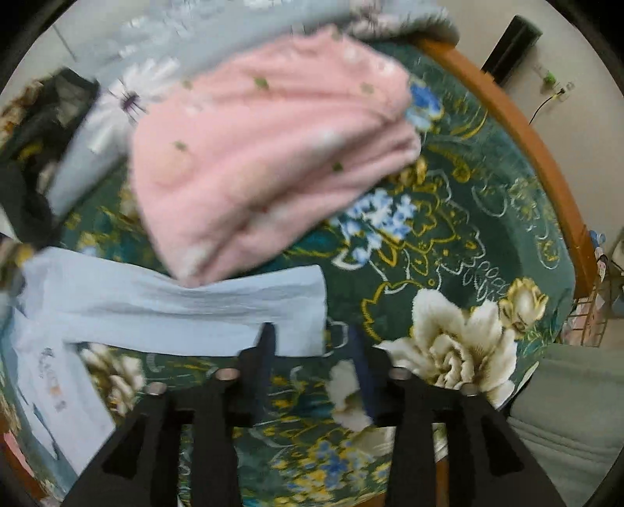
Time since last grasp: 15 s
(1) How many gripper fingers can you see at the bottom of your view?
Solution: Two
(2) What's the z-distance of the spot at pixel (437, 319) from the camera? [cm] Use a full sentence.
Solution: In camera coordinates, the spot at pixel (437, 319) has a depth of 22.2 cm.
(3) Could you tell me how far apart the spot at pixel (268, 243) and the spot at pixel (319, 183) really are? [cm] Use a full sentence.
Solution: The straight-line distance between the spot at pixel (268, 243) and the spot at pixel (319, 183) is 7.4 cm.
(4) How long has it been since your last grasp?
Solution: 15 seconds
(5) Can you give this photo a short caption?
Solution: A gripper hovers over clothes and fabric lying on a floral-patterned bed.
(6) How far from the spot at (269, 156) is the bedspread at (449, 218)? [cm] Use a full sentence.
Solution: As the crow flies, the bedspread at (449, 218) to the spot at (269, 156) is 20.9 cm.
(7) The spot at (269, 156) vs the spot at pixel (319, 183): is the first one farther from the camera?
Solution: no
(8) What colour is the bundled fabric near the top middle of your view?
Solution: Pink
